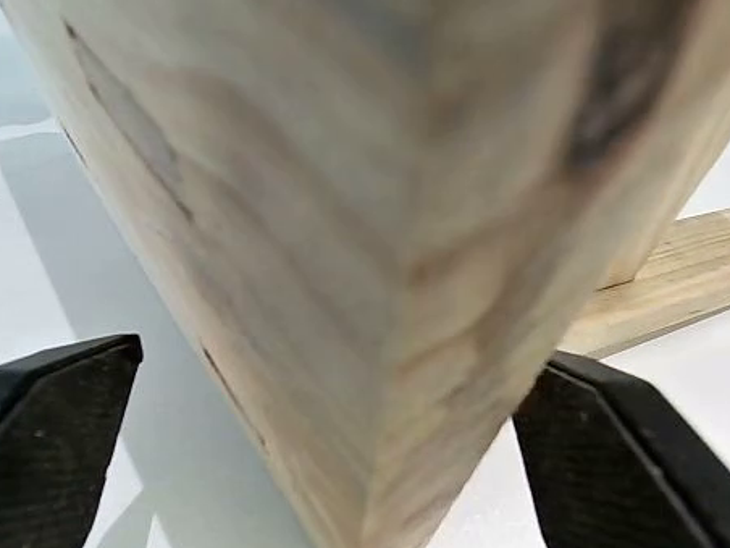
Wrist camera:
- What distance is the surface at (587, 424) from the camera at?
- The camera is 0.072 m from the surface at (587, 424).
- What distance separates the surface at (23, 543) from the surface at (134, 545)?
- Estimated: 0.070 m.
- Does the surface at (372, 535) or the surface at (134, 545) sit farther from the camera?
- Probably the surface at (134, 545).
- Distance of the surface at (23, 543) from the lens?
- 0.058 m, roughly.
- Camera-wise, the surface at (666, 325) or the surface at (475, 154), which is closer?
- I'd say the surface at (475, 154).
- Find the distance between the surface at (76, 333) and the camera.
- That's 0.160 m.
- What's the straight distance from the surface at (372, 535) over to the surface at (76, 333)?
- Around 0.128 m.
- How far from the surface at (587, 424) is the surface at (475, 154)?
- Approximately 0.050 m.
